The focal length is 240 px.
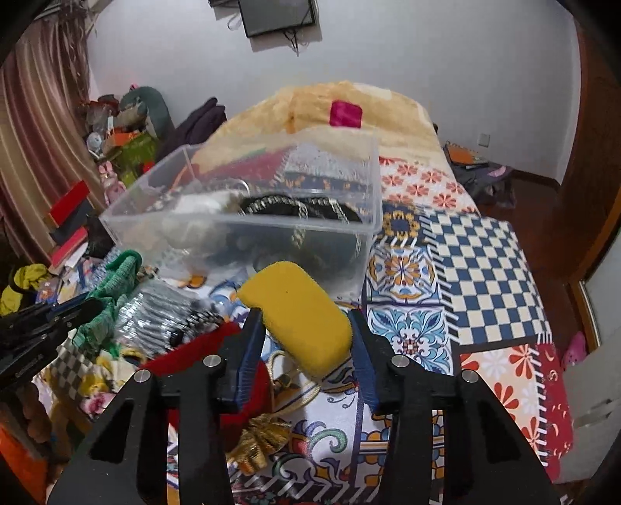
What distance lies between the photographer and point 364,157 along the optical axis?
45.5cm

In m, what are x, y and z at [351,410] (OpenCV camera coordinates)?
(0.029, 0.092, 0.121)

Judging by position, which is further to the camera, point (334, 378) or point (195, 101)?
point (195, 101)

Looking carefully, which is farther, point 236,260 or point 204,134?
point 204,134

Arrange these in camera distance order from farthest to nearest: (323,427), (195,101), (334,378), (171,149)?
(195,101) → (171,149) → (334,378) → (323,427)

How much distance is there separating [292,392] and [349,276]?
0.281 ft

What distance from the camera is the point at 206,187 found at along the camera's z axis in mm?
328

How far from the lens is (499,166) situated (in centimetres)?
89.7

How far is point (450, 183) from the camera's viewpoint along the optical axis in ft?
1.173

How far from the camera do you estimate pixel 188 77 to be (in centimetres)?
114.1

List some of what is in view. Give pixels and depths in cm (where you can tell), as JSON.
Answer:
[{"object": "patterned bedspread", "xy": [484, 264], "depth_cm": 18.3}, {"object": "yellow sponge", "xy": [299, 310], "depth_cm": 11.3}, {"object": "gold tassel", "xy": [260, 434], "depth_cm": 10.1}, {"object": "clear plastic box", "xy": [248, 232]}]

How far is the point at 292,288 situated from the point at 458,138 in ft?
5.427

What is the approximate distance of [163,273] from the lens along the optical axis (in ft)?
0.720

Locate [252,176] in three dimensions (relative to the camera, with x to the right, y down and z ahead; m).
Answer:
(-0.078, -0.123, 0.346)

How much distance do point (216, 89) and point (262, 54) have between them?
39.3cm

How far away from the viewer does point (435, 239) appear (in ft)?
0.698

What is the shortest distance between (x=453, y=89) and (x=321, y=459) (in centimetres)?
165.1

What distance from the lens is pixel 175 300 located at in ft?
0.533
